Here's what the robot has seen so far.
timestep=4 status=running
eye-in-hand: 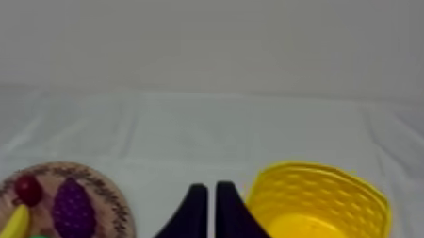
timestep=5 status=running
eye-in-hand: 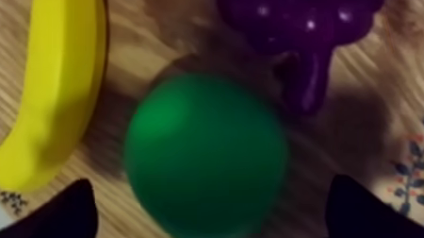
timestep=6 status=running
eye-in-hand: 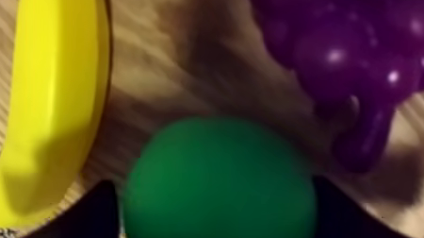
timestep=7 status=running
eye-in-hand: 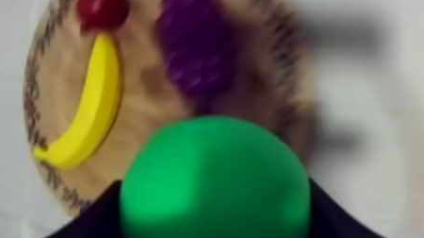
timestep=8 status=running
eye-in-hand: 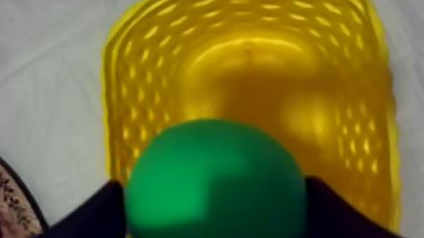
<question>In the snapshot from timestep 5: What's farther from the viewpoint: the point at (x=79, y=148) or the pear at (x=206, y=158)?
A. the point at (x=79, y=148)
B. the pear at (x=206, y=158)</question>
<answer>A.</answer>
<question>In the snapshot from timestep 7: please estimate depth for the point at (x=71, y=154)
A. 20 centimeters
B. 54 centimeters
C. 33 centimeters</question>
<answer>C.</answer>
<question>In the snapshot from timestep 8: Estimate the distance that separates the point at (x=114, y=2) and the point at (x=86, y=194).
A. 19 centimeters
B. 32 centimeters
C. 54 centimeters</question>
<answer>A.</answer>
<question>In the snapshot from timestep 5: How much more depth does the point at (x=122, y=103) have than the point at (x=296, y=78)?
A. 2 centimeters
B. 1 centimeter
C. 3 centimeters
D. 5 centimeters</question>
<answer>D.</answer>
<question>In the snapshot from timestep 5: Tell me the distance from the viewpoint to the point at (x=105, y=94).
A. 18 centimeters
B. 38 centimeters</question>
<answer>A.</answer>
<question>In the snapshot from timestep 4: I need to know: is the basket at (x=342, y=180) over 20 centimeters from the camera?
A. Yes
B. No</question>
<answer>A.</answer>
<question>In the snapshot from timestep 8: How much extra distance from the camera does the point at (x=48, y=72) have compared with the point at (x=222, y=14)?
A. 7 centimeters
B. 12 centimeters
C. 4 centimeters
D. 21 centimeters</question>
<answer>A.</answer>
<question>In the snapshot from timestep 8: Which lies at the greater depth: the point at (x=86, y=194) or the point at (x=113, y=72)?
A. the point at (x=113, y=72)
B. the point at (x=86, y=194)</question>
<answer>B.</answer>
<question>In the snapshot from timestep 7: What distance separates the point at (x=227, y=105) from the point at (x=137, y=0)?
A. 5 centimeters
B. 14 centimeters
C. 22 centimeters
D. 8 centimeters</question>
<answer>B.</answer>
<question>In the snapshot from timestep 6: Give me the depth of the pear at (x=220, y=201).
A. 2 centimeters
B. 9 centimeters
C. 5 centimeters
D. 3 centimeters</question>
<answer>B.</answer>
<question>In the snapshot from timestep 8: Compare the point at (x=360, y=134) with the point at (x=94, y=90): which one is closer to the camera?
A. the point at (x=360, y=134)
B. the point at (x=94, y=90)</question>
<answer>A.</answer>
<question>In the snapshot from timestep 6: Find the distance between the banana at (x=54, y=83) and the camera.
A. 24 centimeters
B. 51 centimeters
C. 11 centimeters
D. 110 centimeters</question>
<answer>C.</answer>
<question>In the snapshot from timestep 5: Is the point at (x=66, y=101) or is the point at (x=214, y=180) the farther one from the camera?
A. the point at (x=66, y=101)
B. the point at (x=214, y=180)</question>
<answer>A.</answer>
